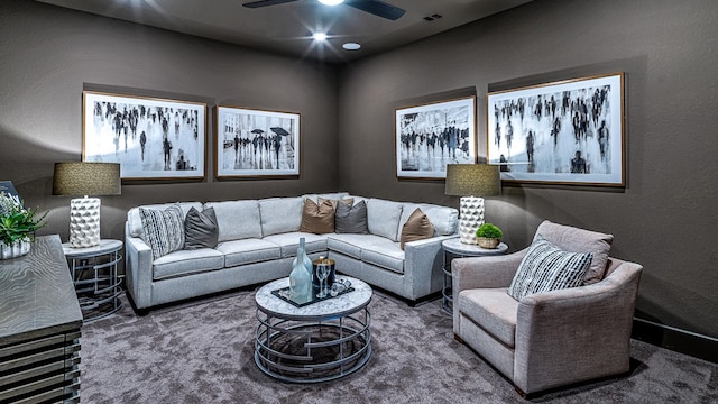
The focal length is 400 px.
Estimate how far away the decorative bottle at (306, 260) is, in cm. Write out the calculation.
Endpoints: (300, 237), (312, 279)
Physical size ≈ 30.0 cm
Size in pixels = √((312 − 300)² + (279 − 237)²) = 44 px
Distance = focal length × physical size ÷ size in pixels = 400 × 30.0 ÷ 44 = 272.7 cm
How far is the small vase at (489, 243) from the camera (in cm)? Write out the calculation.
Endpoints: (476, 241), (500, 243)
Physical size ≈ 21.9 cm
Size in pixels = √((500 − 476)² + (243 − 241)²) = 24 px
Distance = focal length × physical size ÷ size in pixels = 400 × 21.9 ÷ 24 = 365.0 cm
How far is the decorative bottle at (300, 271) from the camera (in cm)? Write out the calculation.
Endpoints: (300, 246), (300, 303)
Physical size ≈ 38.1 cm
Size in pixels = 303 − 246 = 57 px
Distance = focal length × physical size ÷ size in pixels = 400 × 38.1 ÷ 57 = 267.4 cm
